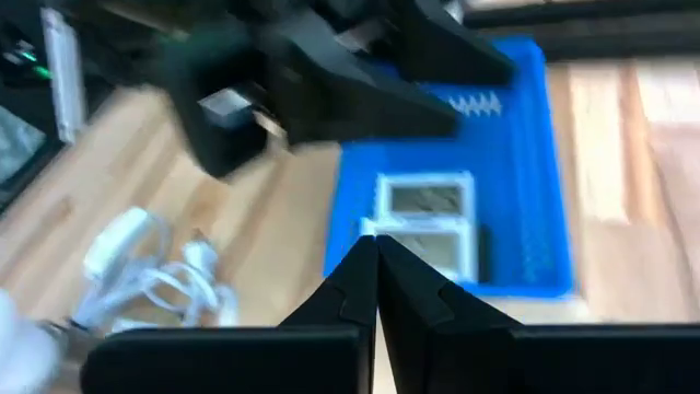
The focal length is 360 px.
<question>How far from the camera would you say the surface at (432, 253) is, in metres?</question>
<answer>0.199 m</answer>
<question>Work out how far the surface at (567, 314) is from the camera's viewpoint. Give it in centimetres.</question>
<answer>19.3 cm</answer>
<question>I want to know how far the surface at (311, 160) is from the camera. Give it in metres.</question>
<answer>0.314 m</answer>
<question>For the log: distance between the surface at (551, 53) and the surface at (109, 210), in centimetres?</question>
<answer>43.3 cm</answer>
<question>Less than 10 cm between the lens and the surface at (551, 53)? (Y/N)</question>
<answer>N</answer>
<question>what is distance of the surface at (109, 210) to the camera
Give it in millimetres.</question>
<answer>347 mm</answer>
